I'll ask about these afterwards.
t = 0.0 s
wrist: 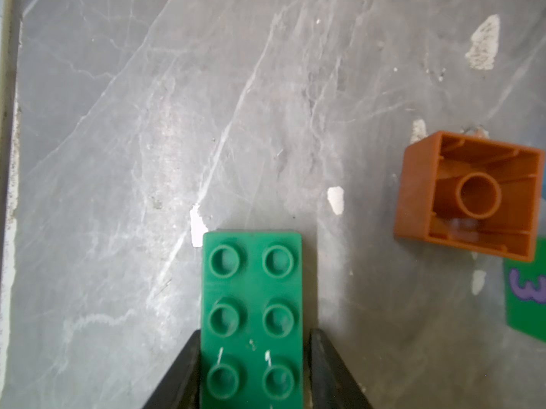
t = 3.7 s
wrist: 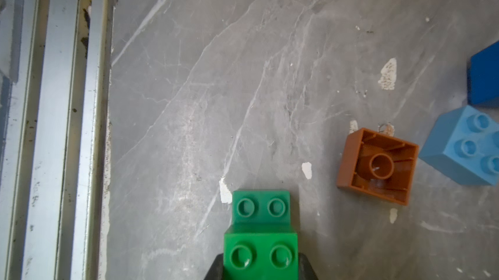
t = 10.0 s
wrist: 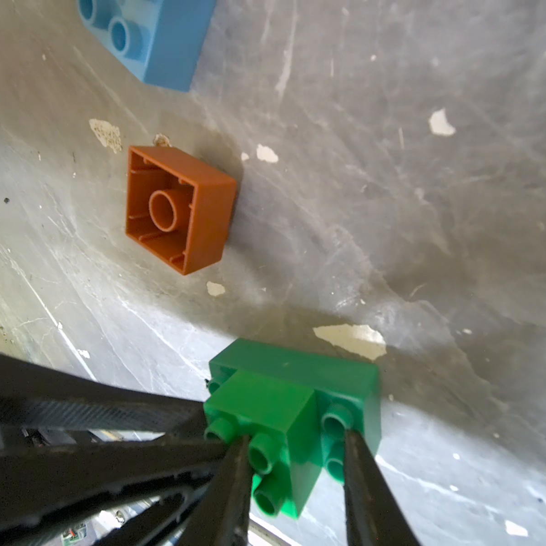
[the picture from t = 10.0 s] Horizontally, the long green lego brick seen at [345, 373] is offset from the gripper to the right.
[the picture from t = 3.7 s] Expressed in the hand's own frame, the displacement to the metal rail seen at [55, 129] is 13 cm to the left, 4 cm up and 6 cm forward.
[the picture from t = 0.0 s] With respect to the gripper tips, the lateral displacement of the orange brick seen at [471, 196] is 7 cm to the right.
